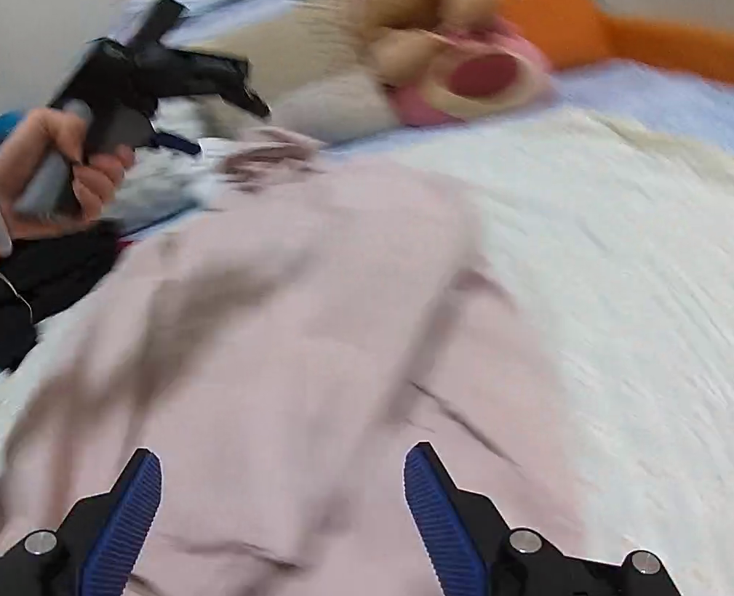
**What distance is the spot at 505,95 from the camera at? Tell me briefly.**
The z-distance from the camera to the spot at 505,95 is 793 millimetres.

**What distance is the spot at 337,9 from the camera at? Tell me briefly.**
The z-distance from the camera to the spot at 337,9 is 798 millimetres.

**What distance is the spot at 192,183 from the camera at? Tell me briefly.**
The z-distance from the camera to the spot at 192,183 is 854 millimetres.

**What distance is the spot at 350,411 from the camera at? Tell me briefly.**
The z-distance from the camera to the spot at 350,411 is 291 millimetres.

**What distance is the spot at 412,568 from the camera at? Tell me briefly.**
The z-distance from the camera to the spot at 412,568 is 192 millimetres.

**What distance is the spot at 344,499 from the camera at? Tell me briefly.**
The z-distance from the camera to the spot at 344,499 is 236 millimetres.

